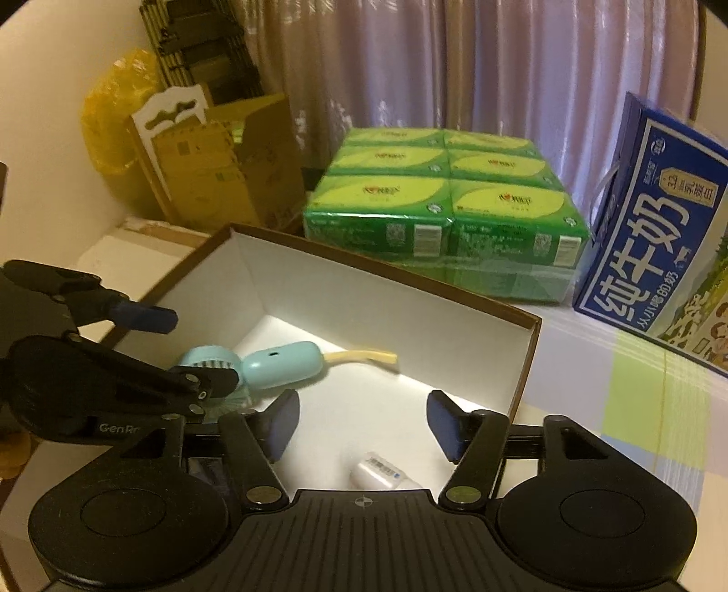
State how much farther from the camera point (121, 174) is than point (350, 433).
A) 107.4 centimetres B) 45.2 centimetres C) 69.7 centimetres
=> C
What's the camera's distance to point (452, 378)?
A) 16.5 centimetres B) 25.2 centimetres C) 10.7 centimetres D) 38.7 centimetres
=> B
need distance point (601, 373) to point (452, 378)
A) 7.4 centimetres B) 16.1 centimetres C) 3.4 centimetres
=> B
